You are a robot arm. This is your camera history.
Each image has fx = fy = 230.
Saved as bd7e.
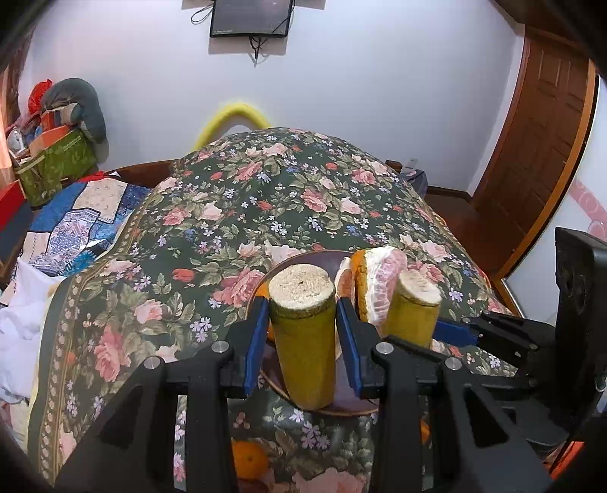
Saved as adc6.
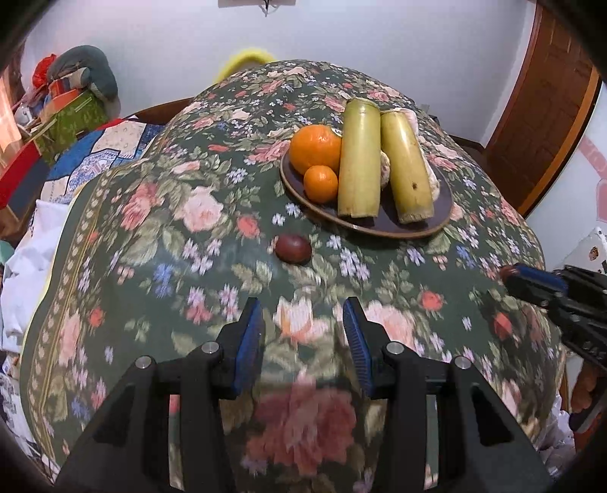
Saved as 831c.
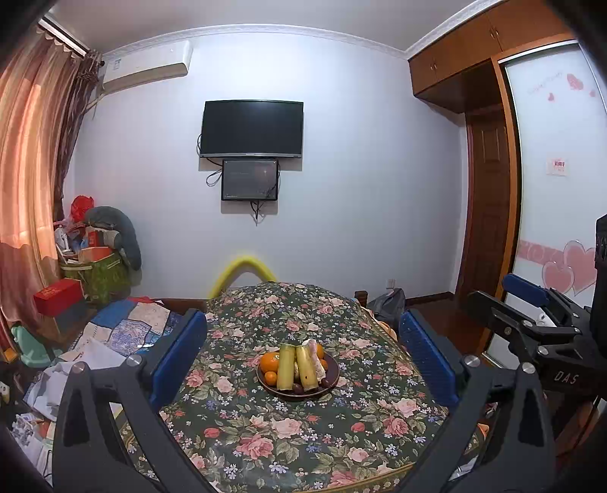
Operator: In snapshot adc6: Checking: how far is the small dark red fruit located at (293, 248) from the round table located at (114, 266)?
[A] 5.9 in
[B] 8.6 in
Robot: [A] 5.9 in
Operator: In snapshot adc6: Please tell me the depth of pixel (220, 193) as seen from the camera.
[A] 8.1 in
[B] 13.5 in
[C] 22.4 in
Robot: [A] 8.1 in
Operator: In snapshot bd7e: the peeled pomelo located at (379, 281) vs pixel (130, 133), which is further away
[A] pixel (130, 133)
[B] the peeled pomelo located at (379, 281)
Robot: [A] pixel (130, 133)
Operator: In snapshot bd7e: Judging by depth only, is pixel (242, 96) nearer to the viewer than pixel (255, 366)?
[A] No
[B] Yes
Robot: [A] No
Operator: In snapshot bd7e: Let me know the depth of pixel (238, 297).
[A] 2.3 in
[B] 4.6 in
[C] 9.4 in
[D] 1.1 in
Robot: [C] 9.4 in
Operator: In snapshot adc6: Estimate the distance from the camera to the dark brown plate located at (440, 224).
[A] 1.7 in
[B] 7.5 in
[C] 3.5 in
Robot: [B] 7.5 in
